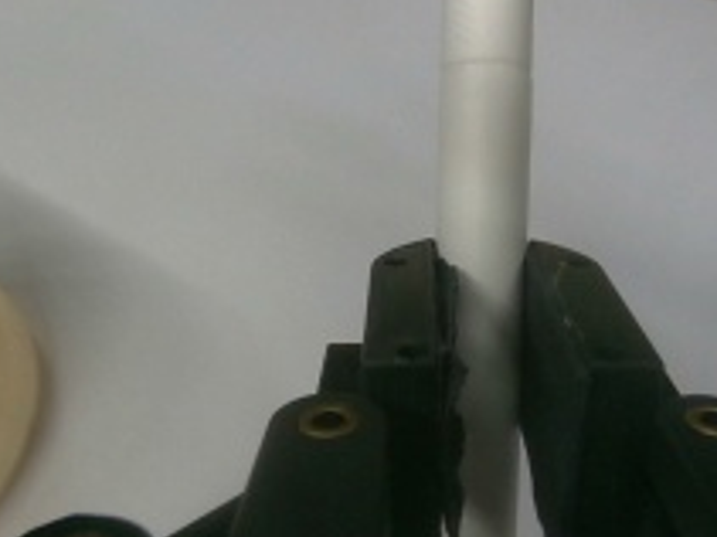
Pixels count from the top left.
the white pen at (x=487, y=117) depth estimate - 0.09m.
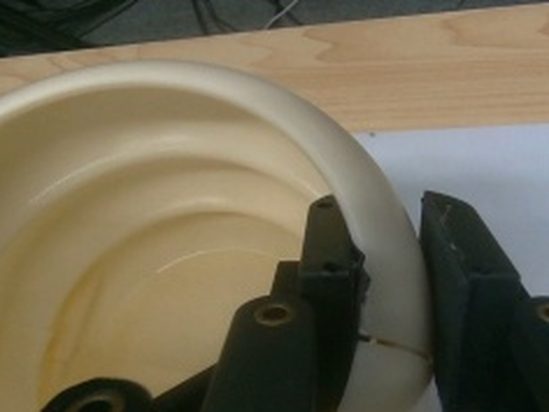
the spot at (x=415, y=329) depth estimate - 0.08m.
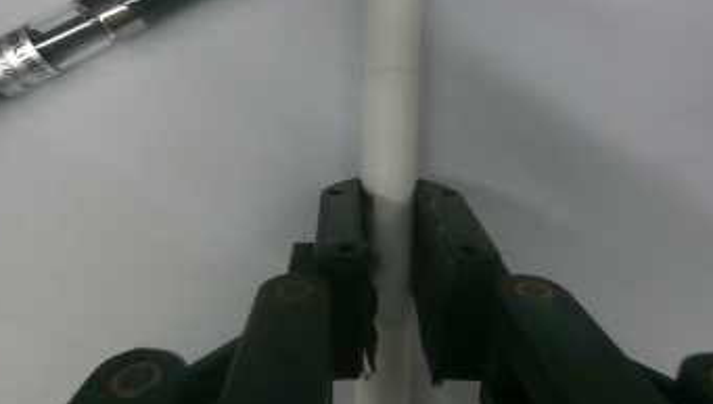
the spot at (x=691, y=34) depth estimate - 0.11m.
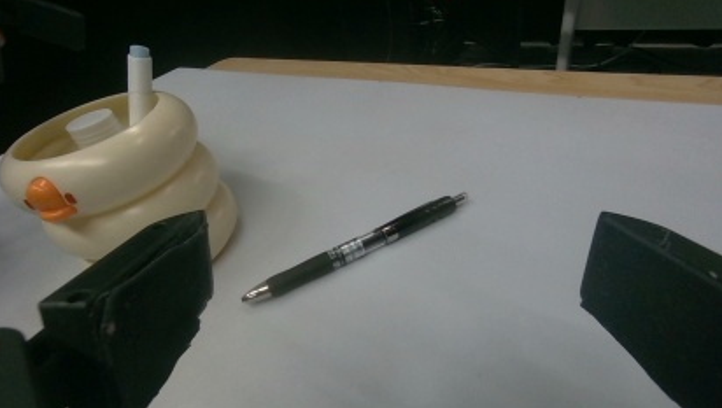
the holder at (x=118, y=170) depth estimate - 0.18m.
